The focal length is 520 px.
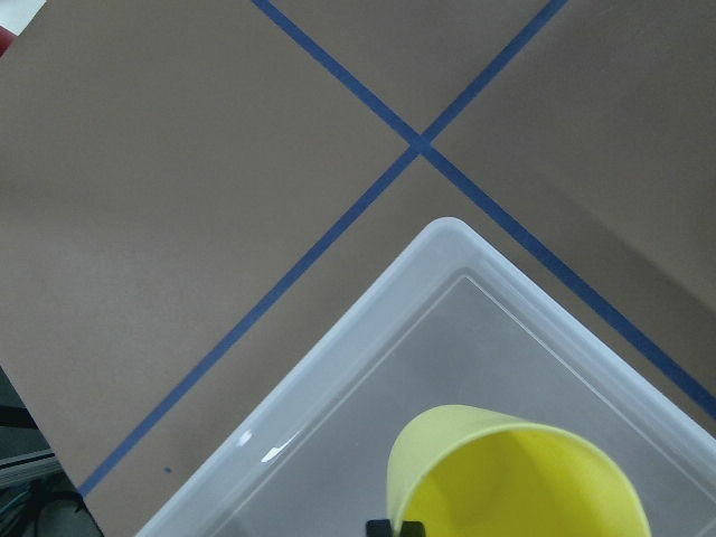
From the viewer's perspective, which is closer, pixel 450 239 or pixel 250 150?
pixel 450 239

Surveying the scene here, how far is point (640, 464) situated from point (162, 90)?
439mm

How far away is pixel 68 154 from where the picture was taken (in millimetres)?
445

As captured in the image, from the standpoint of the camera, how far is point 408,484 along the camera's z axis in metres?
0.178

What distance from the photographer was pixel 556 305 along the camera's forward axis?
0.824 feet

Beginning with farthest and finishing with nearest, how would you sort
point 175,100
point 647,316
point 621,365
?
point 175,100, point 647,316, point 621,365

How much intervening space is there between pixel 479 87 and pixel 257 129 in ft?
0.551

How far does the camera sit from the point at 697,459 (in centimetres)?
28.0

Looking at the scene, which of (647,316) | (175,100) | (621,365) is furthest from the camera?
(175,100)

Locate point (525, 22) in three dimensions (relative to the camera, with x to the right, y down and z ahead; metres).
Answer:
(0.117, -0.173, 0.361)

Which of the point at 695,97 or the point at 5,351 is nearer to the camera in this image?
the point at 695,97

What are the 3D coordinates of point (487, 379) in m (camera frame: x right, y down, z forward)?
(0.082, 0.069, 0.331)

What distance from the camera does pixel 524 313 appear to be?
32.8 centimetres

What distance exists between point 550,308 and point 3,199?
1.511 feet

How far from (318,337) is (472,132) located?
0.178m

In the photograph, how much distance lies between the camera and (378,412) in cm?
34.4

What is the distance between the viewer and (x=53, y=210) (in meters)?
0.440

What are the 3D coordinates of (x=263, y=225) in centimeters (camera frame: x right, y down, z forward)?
(-7.1, -3.4, 38.8)

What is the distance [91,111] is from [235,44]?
0.141 meters

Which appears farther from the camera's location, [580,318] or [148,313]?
[148,313]

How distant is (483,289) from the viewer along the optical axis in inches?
13.32

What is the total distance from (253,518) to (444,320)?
0.616ft

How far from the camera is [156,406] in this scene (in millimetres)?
387
